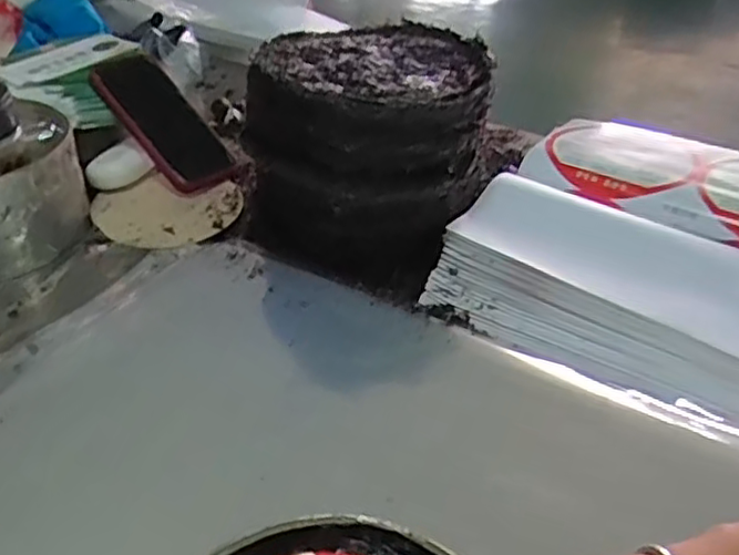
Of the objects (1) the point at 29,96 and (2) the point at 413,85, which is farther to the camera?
(1) the point at 29,96

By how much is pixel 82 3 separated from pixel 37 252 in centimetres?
46.5

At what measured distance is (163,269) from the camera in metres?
0.64

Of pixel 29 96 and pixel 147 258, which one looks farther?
pixel 29 96

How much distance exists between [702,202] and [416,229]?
0.874ft

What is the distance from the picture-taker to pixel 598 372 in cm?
54.9

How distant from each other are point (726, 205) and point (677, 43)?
1680 mm

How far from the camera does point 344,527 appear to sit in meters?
0.39

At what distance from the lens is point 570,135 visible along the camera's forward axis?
0.76 metres

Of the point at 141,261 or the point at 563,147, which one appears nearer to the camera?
the point at 141,261

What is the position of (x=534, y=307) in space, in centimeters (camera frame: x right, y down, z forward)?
(13.3, 2.4, 58.7)

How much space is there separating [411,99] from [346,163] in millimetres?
72

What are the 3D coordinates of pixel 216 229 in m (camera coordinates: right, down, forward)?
(-0.146, -0.046, 0.706)

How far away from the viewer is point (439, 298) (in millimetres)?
611

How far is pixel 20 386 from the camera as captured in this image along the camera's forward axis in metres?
0.54

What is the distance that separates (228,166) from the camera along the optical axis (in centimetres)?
79.3

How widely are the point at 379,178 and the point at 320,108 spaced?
7.1 cm

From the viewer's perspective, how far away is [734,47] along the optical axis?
2.27 m

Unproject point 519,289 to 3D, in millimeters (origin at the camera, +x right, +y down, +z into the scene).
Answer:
(122, 10, 598)

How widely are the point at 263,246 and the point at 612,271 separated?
1.016 feet

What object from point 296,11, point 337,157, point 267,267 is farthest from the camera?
point 296,11

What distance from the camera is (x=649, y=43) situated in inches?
84.11

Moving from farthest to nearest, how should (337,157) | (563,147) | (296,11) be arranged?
1. (296,11)
2. (563,147)
3. (337,157)
